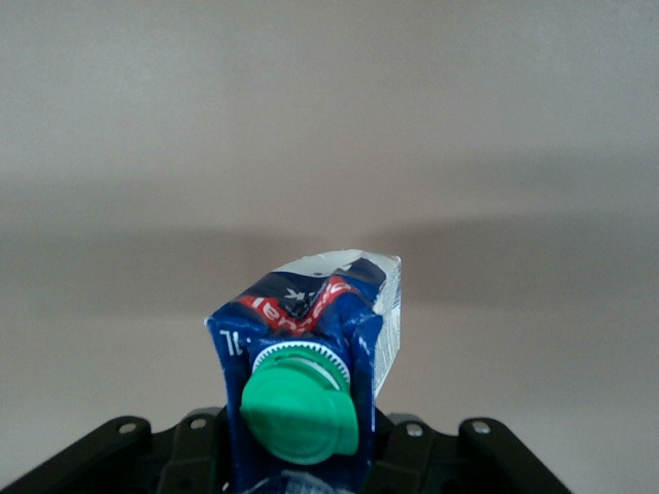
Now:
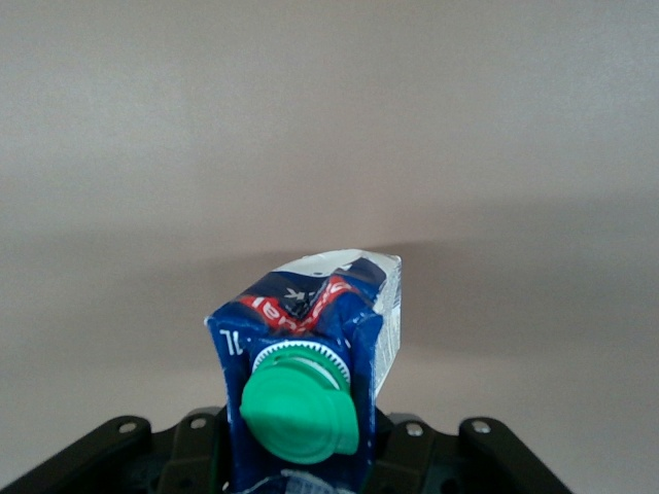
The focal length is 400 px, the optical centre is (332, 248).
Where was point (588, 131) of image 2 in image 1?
[541, 141]
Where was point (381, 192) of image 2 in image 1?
[381, 183]
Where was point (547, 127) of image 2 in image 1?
[510, 137]
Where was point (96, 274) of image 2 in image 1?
[153, 240]
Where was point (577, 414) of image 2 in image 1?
[522, 353]
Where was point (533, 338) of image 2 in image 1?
[492, 296]
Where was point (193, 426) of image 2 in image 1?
on the gripper
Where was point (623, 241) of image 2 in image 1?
[563, 225]
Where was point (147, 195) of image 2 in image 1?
[196, 179]
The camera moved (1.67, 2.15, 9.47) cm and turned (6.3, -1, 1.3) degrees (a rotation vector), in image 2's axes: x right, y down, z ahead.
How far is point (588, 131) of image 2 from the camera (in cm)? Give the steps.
In image 1: (541, 141)
Lens distortion: small
Without the rotation = (541, 141) rotated by (-6.3, 1, -1.3) degrees = (543, 182)
Shift in y = 182 - 131 = 51 px
Pixels from centre = 182 - 248 = -66 px
Depth = (focal length * move down - pixels from centre * move ahead) / shift = (400 * 2.15 - (-66) * 9.47) / 51 = (860 - (-625.02)) / 51 = 1485.02 / 51 = 29.1 cm
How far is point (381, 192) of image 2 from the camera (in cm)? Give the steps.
In image 1: (381, 183)
Lens distortion: small
Without the rotation = (381, 183) rotated by (-6.3, 1, -1.3) degrees = (387, 226)
Shift in y = 226 - 192 = 34 px
Pixels from centre = 226 - 248 = -22 px
Depth = (focal length * move down - pixels from centre * move ahead) / shift = (400 * 2.15 - (-22) * 9.47) / 34 = (860 - (-208.34)) / 34 = 1068.34 / 34 = 31.4 cm
